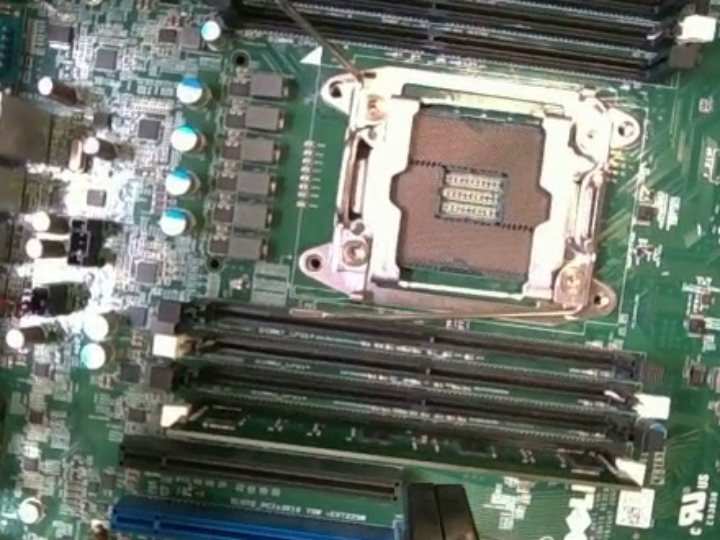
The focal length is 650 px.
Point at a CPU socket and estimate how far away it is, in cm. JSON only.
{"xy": [473, 190], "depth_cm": 21.0}
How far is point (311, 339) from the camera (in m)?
0.210
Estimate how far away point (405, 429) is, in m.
0.205
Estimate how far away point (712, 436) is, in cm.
21.1
